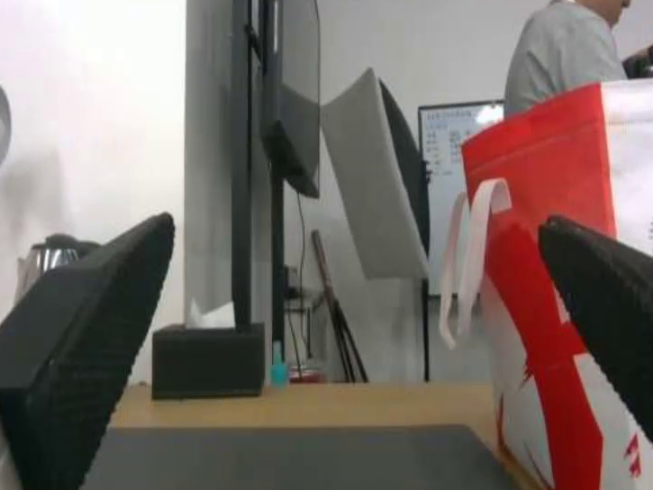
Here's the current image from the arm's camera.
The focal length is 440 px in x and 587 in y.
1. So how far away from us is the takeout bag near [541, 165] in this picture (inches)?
14.8
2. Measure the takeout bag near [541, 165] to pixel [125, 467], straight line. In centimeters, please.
52.2
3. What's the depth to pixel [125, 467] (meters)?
0.529
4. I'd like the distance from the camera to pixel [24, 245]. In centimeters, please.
96.0
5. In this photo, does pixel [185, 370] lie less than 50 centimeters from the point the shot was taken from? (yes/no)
No
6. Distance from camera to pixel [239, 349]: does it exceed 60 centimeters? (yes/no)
Yes
